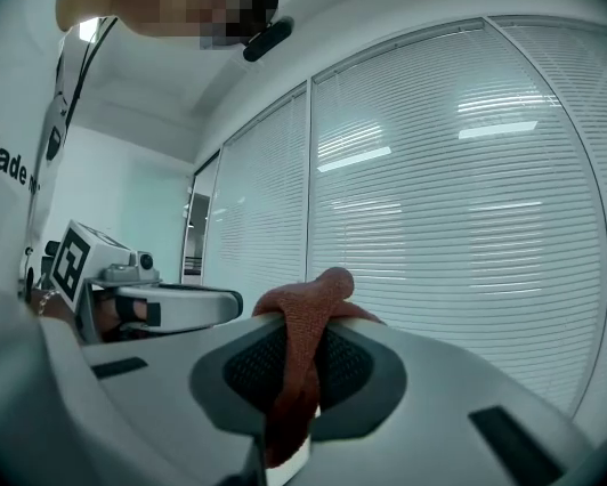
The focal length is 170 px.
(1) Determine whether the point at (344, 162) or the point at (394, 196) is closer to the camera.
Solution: The point at (394, 196) is nearer.
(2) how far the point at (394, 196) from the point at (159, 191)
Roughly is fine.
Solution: ~1947 millimeters
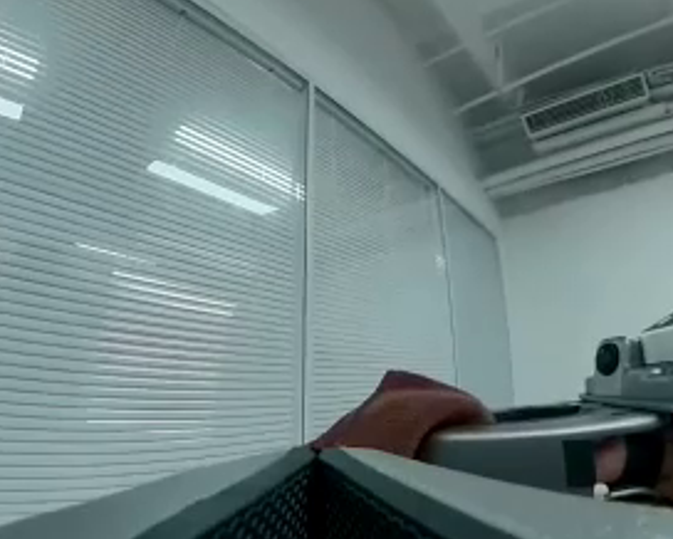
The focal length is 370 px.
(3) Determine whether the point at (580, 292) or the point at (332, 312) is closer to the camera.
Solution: The point at (332, 312) is nearer.
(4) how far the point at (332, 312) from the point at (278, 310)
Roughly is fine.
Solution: ~215 millimeters
